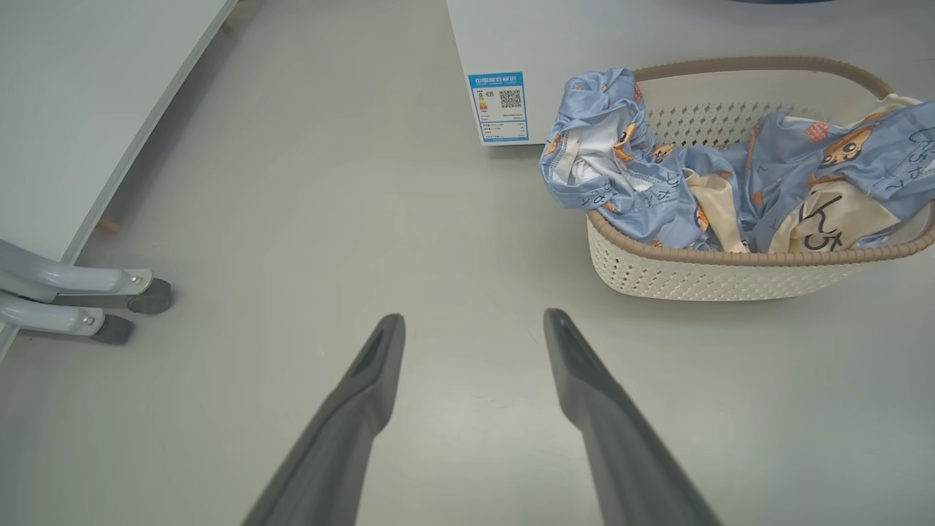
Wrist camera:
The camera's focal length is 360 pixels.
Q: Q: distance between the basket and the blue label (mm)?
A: 327 millimetres
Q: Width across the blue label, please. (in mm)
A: 65 millimetres
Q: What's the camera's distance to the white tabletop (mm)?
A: 576 millimetres
